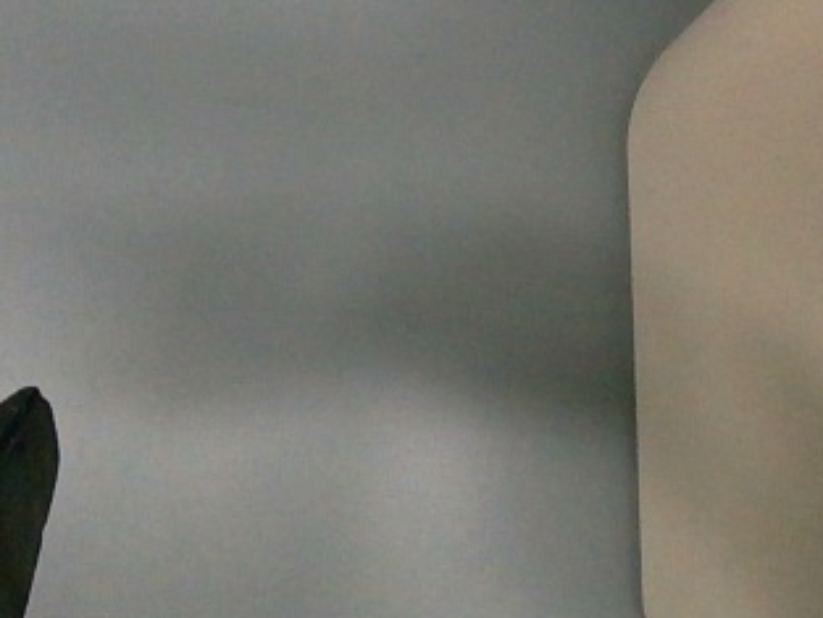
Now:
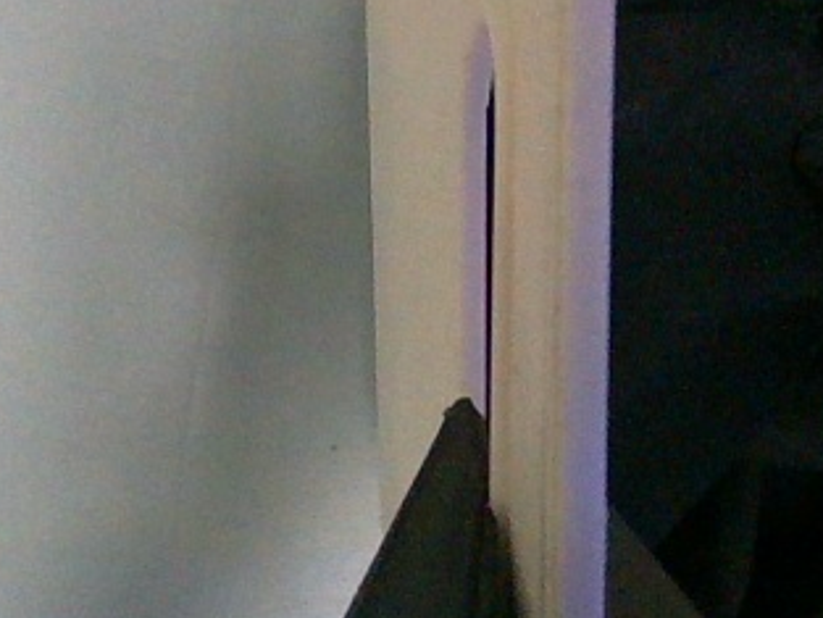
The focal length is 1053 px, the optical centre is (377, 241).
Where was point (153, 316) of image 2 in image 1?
[320, 252]
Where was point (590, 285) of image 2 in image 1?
moved
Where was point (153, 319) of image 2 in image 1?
[320, 255]
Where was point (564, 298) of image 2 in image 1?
moved
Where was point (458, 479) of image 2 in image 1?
on the gripper
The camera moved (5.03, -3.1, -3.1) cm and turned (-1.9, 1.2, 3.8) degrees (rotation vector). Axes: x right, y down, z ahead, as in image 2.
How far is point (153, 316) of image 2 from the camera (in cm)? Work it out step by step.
Same point in image 1: (320, 252)
Lens distortion: small
Corrected for the turn = (320, 252) rotated by (1.9, -1.2, -3.8) degrees = (298, 222)
Disparity in x = 298 − 153 = 145 px
Pixels from centre = 298 − 377 = -79 px
Depth = (focal length × move right − pixels from centre × move ahead) ÷ disparity = (1053 × 5.03 − (-79) × (-3.1)) ÷ 145 = (5296.59 − 244.9) ÷ 145 = 5051.69 ÷ 145 = 34.8 cm
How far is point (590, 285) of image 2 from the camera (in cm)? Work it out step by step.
Same point in image 1: it moved, so can't triangulate
Depth ≈ 6.7 cm
